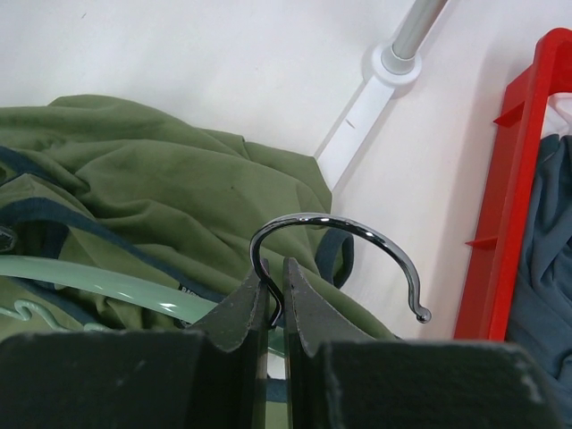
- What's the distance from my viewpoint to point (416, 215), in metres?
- 0.366 m
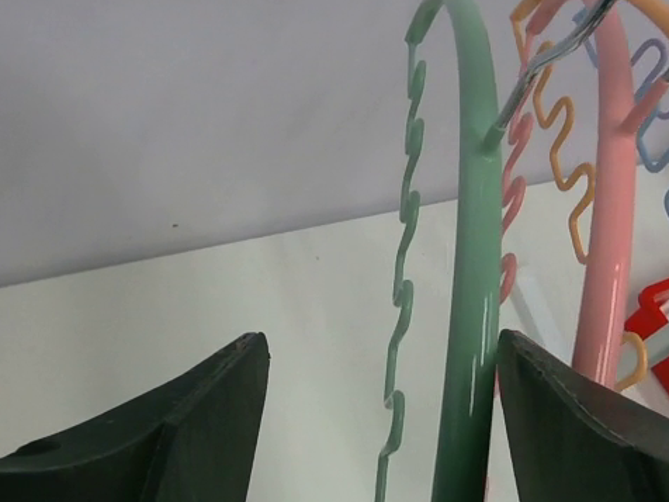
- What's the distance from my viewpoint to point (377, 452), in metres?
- 0.570 m
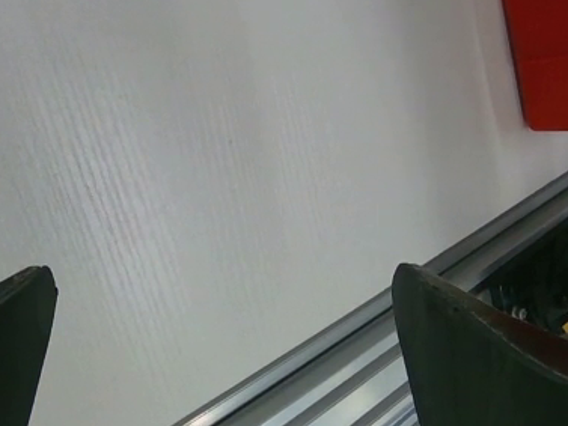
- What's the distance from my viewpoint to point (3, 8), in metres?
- 0.229 m
